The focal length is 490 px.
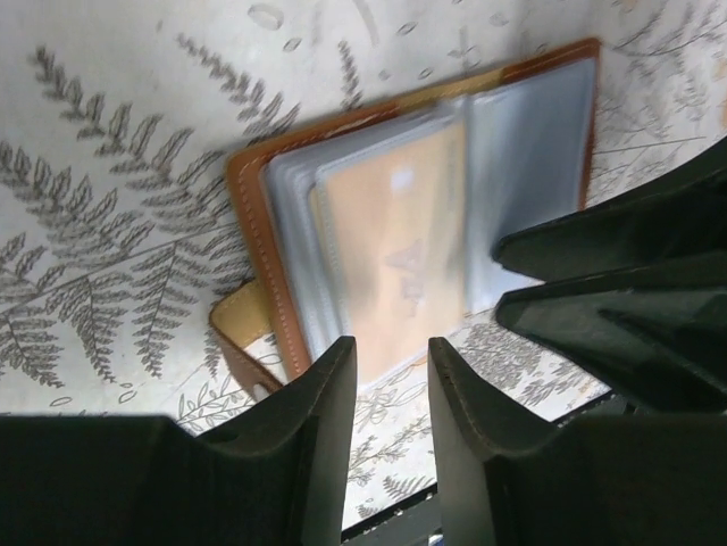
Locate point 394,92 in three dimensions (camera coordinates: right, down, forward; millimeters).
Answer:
(10, -57, 154)

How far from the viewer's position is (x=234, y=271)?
153mm

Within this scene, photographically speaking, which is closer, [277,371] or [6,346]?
[6,346]

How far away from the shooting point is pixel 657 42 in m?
0.211

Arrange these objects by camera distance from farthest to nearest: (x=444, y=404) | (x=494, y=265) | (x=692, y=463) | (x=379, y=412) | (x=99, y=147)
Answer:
(x=379, y=412) > (x=494, y=265) > (x=99, y=147) > (x=444, y=404) > (x=692, y=463)

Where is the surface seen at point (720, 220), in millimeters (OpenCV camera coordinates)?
(125, -19, 160)

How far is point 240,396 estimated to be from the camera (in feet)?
0.581

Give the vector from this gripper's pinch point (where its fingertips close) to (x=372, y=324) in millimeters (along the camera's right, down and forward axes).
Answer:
(-6, -2, 23)

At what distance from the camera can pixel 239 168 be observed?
0.133 metres

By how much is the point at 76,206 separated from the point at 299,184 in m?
0.054

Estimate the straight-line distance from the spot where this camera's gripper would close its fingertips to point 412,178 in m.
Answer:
0.050

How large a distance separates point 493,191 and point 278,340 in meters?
0.096

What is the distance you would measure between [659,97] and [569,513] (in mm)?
257

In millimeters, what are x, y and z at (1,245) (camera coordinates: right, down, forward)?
(-83, -6, 118)

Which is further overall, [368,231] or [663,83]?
[663,83]

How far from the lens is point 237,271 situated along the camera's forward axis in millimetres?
153

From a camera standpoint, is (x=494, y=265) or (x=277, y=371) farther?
(x=494, y=265)

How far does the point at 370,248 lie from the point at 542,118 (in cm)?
8.6

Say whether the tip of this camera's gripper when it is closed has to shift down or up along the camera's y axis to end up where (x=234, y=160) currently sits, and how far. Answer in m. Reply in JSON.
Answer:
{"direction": "up", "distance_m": 0.050}

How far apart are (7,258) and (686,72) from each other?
29.0cm

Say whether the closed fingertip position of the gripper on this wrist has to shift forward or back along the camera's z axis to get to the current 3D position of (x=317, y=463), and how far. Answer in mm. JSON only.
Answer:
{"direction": "back", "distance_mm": 72}

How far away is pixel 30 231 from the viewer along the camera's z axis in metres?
0.120

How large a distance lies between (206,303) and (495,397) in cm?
9.6

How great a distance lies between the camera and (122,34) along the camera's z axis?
0.111m

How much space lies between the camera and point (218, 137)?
0.433 ft

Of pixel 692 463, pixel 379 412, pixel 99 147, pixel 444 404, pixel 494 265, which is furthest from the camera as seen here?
pixel 379 412

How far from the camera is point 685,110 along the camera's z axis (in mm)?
251
